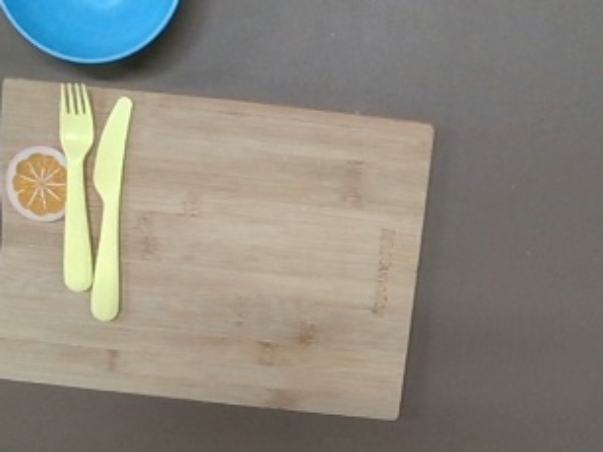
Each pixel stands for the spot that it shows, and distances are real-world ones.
(1) How much distance lies between point <275, 302> and point <188, 362>, point to point? Tell me briefly.
Solution: They're about 85 millimetres apart.
(2) What's the camera's distance to point <188, 362>? Tell me briefly.
Solution: 612 millimetres from the camera.
(3) Length of the straight line joining point <246, 429> and point <552, 121>? Tell me briefly.
Solution: Approximately 350 millimetres.
(4) If you measured straight from point <216, 445> to point <208, 70> with a ruler, what would you get? Tell me briefly.
Solution: That's roughly 303 millimetres.
